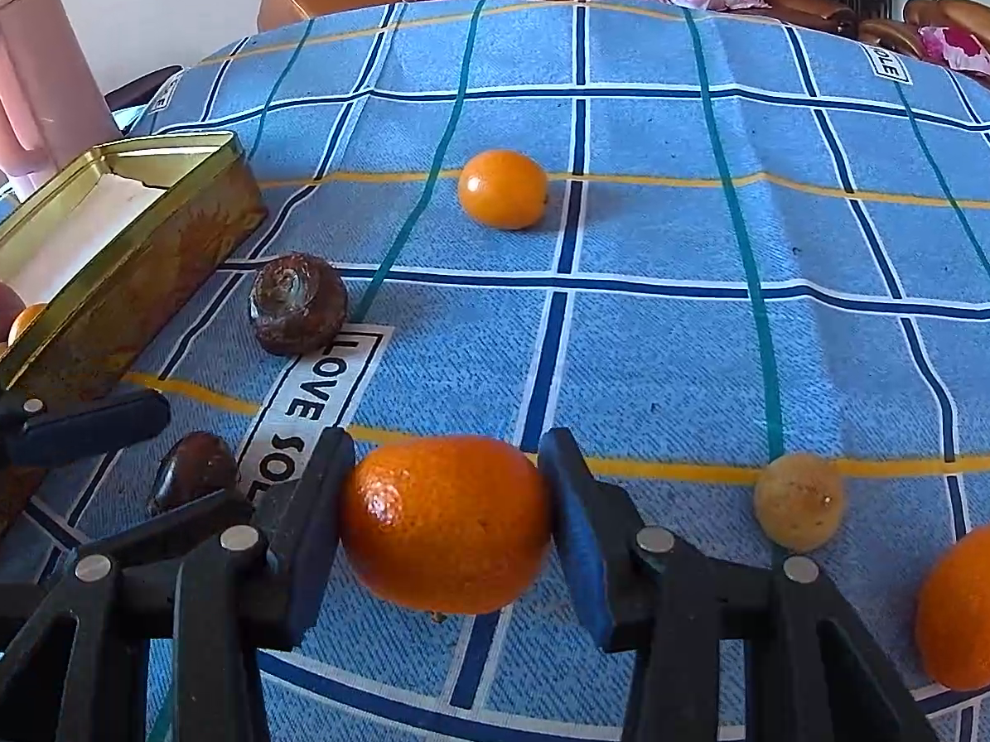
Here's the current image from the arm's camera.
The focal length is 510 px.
(1) Looking at the yellowish fruit near (802,489) and the orange near (443,522), which would be longer if you measured them in real life?
Solution: the orange
(2) Compared to the pink kettle, which way vertically is the dark brown chestnut-like fruit near (296,301) in the image, down or up?
Solution: down
(3) So to get the dark brown chestnut-like fruit near (296,301) to the orange near (443,522), are we moving it closer to the camera or farther from the camera?
Solution: closer
